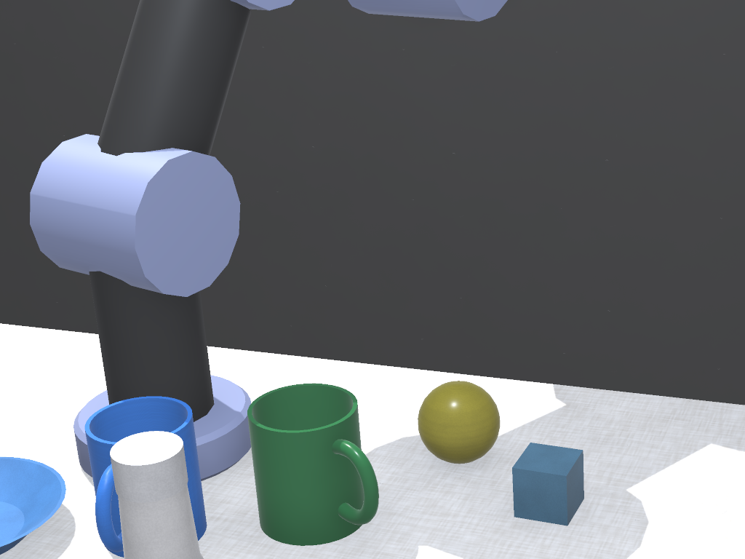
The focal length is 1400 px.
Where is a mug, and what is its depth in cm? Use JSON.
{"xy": [310, 464], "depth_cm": 91.1}
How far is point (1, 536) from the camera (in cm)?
96.5
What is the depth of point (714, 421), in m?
1.057
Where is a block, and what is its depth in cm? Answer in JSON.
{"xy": [548, 483], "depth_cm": 92.7}
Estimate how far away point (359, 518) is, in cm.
91.0
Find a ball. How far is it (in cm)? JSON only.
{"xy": [458, 422], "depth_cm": 99.0}
